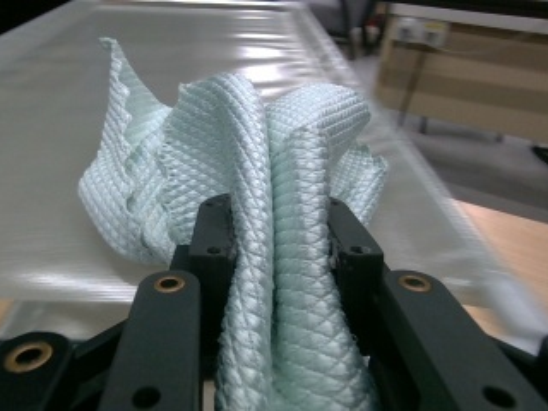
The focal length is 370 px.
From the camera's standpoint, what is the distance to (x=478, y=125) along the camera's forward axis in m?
1.480

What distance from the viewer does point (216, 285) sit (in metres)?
0.074

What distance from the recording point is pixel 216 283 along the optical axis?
2.92 inches

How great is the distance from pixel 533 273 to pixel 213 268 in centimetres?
43.5

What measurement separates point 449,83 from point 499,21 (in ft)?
0.759

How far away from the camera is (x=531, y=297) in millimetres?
378

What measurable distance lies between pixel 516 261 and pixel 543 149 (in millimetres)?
2106

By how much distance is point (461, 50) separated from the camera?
1370 millimetres

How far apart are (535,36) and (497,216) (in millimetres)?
1139

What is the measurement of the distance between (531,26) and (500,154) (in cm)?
90.6

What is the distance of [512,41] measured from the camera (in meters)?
1.313

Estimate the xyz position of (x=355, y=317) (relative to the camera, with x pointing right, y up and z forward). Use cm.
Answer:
(1.6, -2.2, 7.6)

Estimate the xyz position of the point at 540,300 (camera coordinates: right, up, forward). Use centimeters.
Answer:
(25.1, -9.0, 37.6)

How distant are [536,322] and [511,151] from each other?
2046mm

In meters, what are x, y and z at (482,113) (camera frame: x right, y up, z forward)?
(0.770, 0.342, 1.457)

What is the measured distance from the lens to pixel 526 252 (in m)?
0.430

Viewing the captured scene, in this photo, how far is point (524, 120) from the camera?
142.2 cm

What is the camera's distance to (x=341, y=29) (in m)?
3.187
